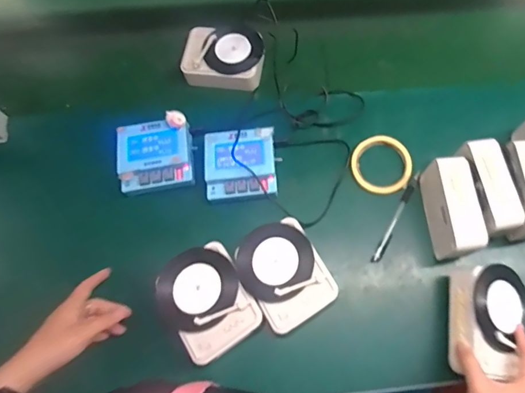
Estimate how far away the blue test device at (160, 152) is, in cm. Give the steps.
Edges: (116, 157), (192, 157)
Physical size parallel to the image plane ~ 11.5 cm
Size in the image = 192 - 116 = 76 px
Focal length ~ 420 px
Distance = focal length * physical size / size in the image = 420 * 11.5 / 76 = 63.6 cm
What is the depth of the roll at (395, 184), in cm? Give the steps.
Edges: (349, 165), (413, 165)
Physical size parallel to the image plane ~ 9.9 cm
Size in the image = 413 - 349 = 64 px
Distance = focal length * physical size / size in the image = 420 * 9.9 / 64 = 65.0 cm
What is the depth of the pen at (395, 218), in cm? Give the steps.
Edges: (419, 171), (373, 262)
Physical size parallel to the image plane ~ 15.3 cm
Size in the image = sqrt((419 - 373)**2 + (262 - 171)**2) = 102 px
Distance = focal length * physical size / size in the image = 420 * 15.3 / 102 = 63.0 cm
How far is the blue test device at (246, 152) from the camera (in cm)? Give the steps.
Edges: (241, 129), (241, 197)
Physical size parallel to the image plane ~ 10.3 cm
Size in the image = 197 - 129 = 68 px
Distance = focal length * physical size / size in the image = 420 * 10.3 / 68 = 63.6 cm
